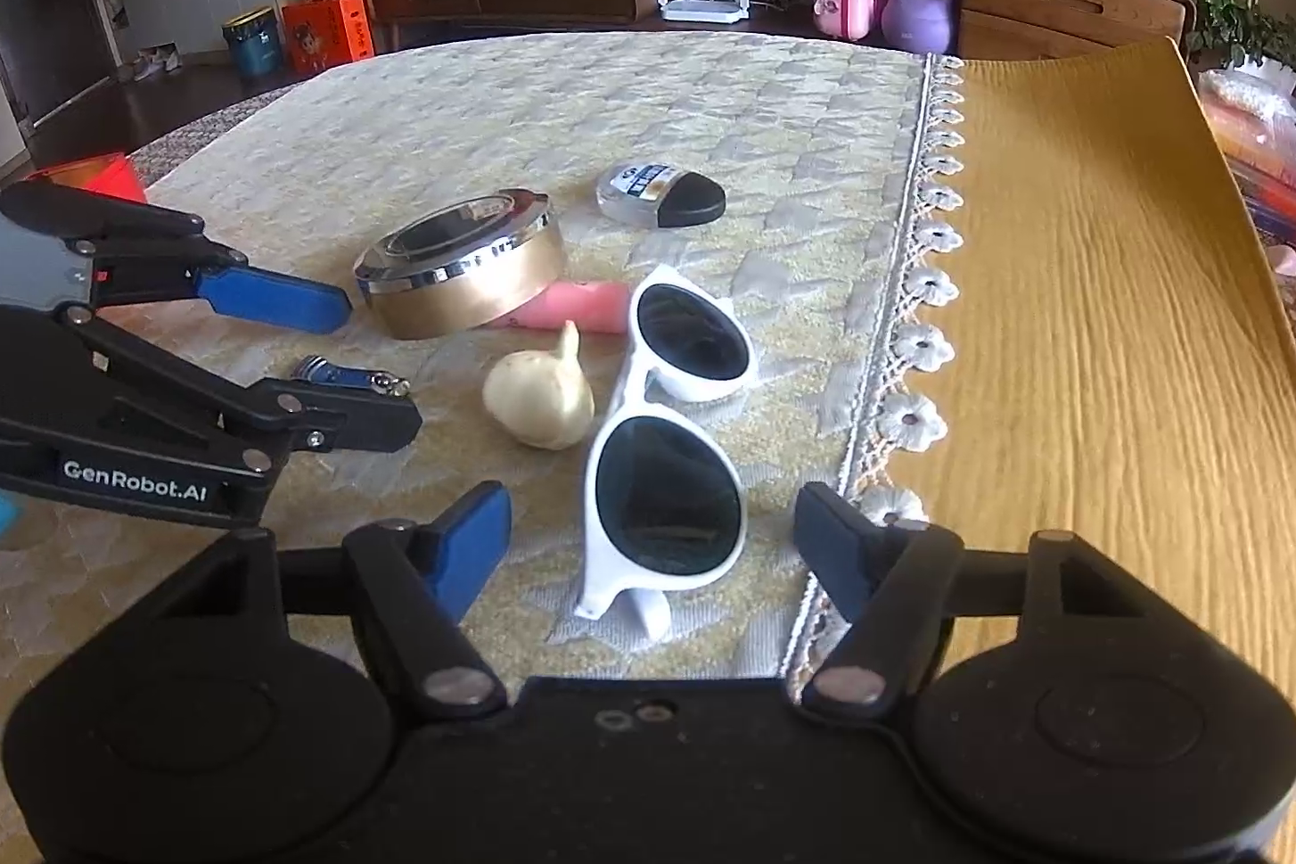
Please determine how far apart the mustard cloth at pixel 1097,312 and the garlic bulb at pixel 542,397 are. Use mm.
around 205 mm

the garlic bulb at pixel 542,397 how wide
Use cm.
around 2.7 cm

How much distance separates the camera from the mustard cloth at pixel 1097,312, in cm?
around 21.4 cm

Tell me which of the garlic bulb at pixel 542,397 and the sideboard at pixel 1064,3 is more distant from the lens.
the sideboard

